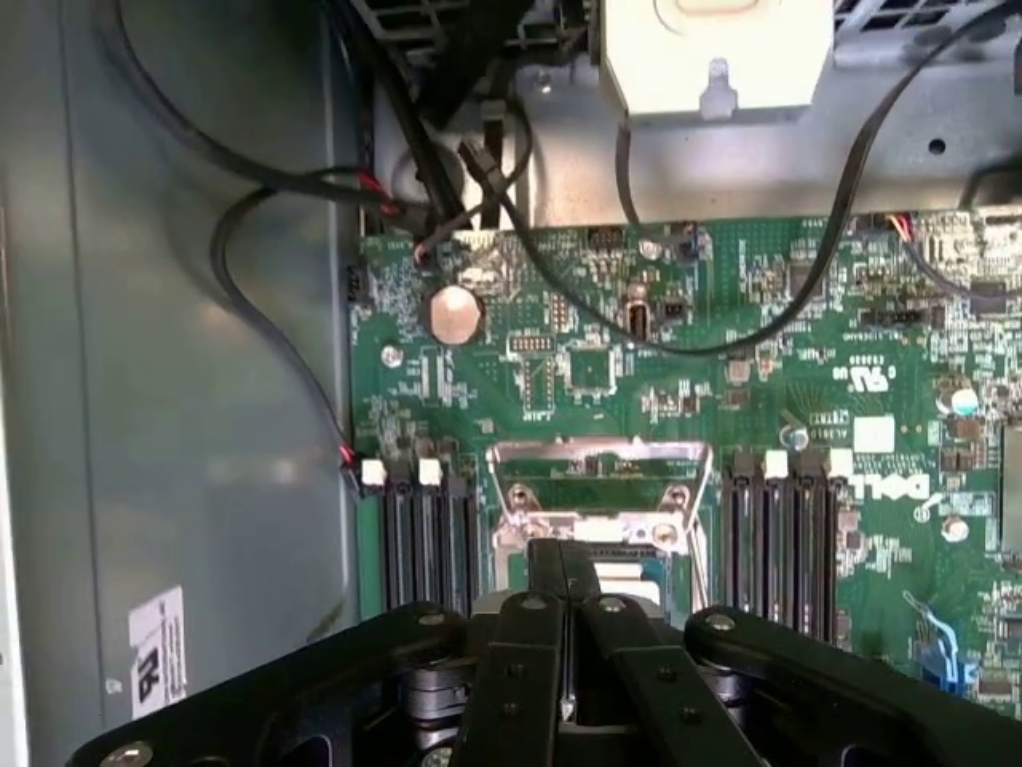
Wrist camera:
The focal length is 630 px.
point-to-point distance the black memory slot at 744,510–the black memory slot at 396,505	0.125 m.
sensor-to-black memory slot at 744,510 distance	0.218 m.
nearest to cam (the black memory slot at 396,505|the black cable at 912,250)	The black cable.
